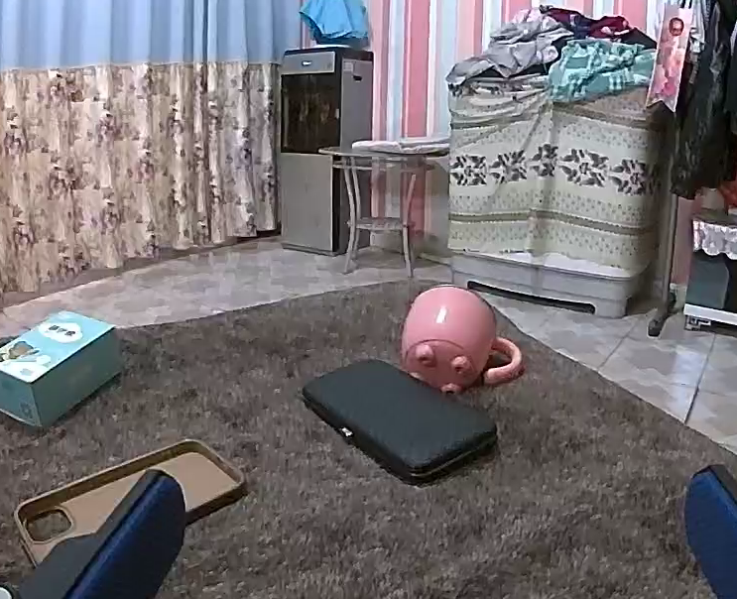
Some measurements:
Operator: Which sits closer to the camera, the point at <514, 157> or the point at <105, 265>, in this frame?
Robot: the point at <514, 157>
Operator: What's the distance to the point at <509, 11> from the camera position?
Robot: approx. 2.54 meters
Operator: Is the point at <345, 251> at less than 1.8 meters from the camera? (Y/N)
Robot: N
Operator: From this vantage point, how far off is the point at <672, 89>?
Robot: approx. 1.77 meters
Operator: How much further from the camera does the point at <213, 153> appear to be than the point at <716, 566>?
Robot: approx. 2.88 meters
